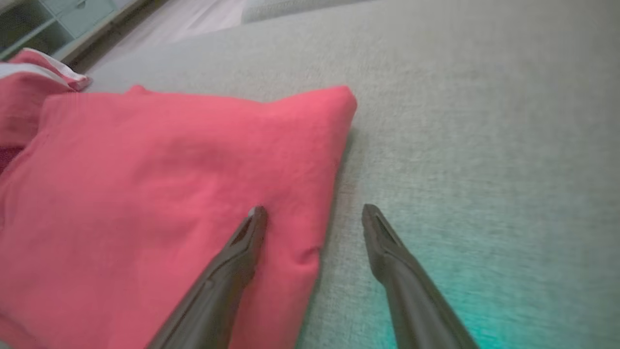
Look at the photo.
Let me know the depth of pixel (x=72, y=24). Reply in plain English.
Pixel (x=72, y=24) sits about 151.0 centimeters away.
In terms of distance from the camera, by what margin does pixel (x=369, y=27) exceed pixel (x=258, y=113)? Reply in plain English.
7.0 centimeters behind.
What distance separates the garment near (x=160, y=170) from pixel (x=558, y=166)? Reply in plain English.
~17.3 centimeters
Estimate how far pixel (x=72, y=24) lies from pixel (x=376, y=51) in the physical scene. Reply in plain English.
approx 238.4 centimeters
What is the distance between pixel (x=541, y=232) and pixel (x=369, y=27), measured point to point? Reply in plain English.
I'd say 18.4 centimeters.
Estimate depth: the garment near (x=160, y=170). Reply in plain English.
Looks like 11.2 centimeters.
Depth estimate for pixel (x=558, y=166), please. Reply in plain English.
I'd estimate 9.3 centimeters.
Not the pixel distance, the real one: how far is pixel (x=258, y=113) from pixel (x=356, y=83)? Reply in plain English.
I'd say 7.2 centimeters.
